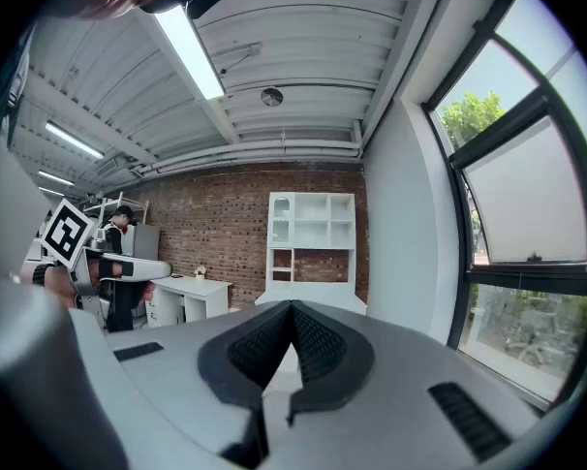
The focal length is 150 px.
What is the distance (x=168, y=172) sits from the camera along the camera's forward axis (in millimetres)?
1983

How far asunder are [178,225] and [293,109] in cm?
241.0

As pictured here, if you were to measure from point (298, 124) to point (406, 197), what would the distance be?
1610mm

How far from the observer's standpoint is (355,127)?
1.542m

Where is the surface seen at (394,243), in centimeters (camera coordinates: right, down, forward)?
(97.2, 8.8, 124.7)

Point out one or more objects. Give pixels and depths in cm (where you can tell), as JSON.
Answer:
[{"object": "white desk", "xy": [312, 291], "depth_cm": 162.2}, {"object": "window", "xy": [530, 217]}, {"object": "brick wall", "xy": [226, 227], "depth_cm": 199.7}]

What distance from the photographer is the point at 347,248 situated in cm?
156.8

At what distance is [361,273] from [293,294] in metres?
0.958

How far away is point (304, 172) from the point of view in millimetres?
1996

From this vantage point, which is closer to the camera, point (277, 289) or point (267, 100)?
point (267, 100)

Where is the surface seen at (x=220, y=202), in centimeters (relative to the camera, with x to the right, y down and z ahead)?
(-109.7, -49.0, 204.2)

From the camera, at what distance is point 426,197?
81.2 cm

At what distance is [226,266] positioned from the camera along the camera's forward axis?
194.3 cm

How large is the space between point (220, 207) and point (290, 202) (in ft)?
3.676

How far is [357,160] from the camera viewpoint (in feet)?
5.850

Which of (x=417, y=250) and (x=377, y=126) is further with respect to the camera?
(x=377, y=126)

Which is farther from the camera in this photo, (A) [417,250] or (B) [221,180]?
(B) [221,180]

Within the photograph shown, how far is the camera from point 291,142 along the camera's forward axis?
158.9 cm
